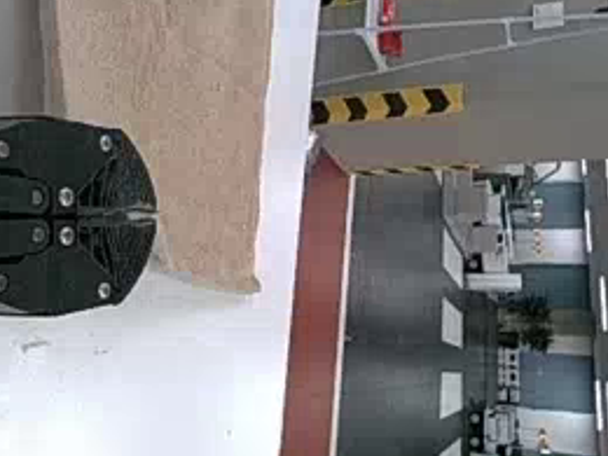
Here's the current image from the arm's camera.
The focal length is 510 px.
Q: Out of pixel column 365, row 153 and pixel column 403, row 288, which one is the farther away?
A: Comparing pixel column 403, row 288 and pixel column 365, row 153, the more distant object is pixel column 403, row 288.
Q: Out of pixel column 183, row 157 and pixel column 237, row 209, which one is the farther away?
A: Comparing pixel column 237, row 209 and pixel column 183, row 157, the more distant object is pixel column 237, row 209.
Q: Out of pixel column 471, row 3 and pixel column 246, row 342, which one is the farther away?
A: Comparing pixel column 246, row 342 and pixel column 471, row 3, the more distant object is pixel column 471, row 3.
Q: I'd like the distance from the camera to pixel column 508, row 316.
A: The depth of pixel column 508, row 316 is 42.3 ft.
Q: I'm wondering how far pixel column 237, row 209 is from pixel column 471, row 3.
A: Taking depth into account, pixel column 471, row 3 and pixel column 237, row 209 are 7.3 ft apart.
